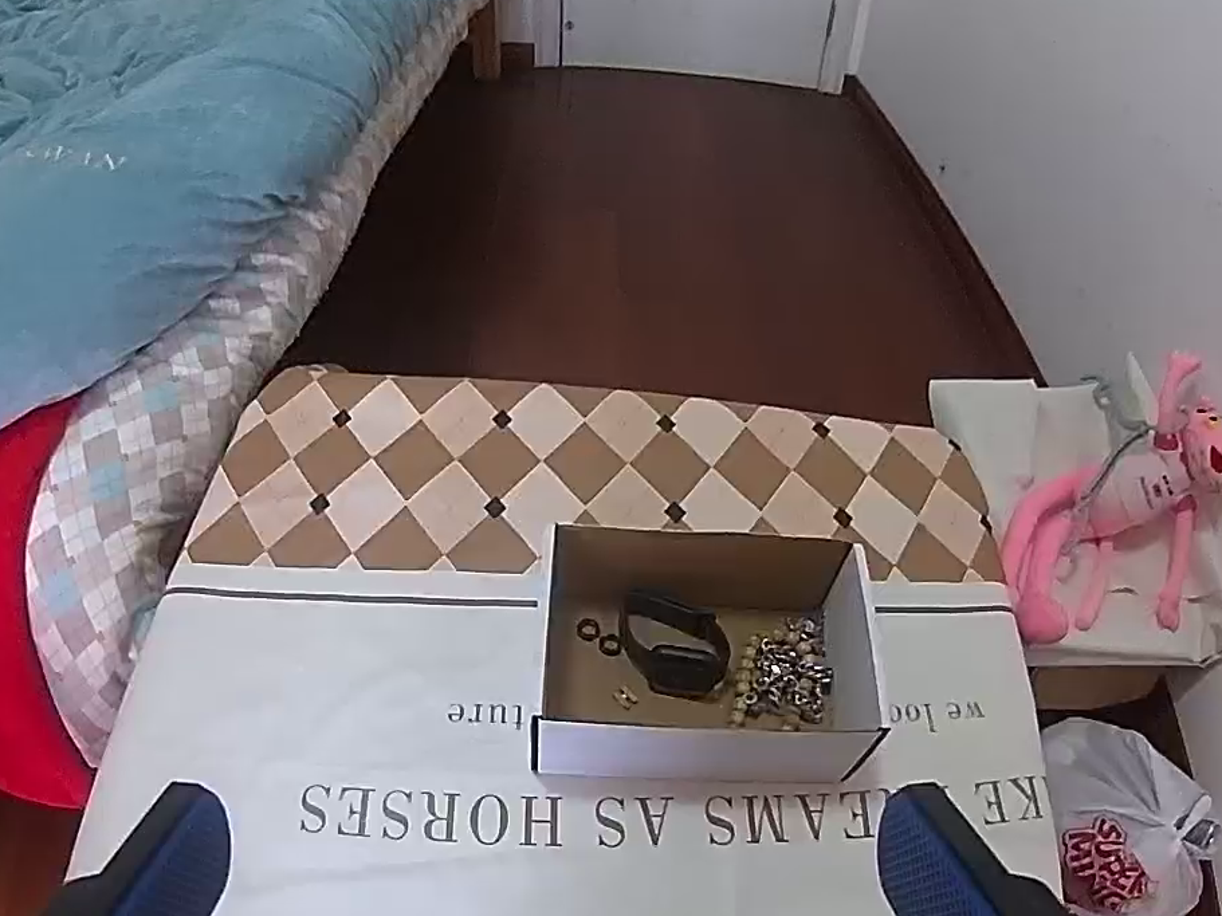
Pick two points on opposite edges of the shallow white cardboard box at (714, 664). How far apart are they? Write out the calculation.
Real span: about 14.1 cm
Opposite edges: (709, 784), (721, 532)
Span in the image = sqrt((721 - 709)^2 + (784 - 532)^2) = 252 px
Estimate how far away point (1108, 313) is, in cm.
101.2
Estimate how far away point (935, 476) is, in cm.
58.2
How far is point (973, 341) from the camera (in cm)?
143.1
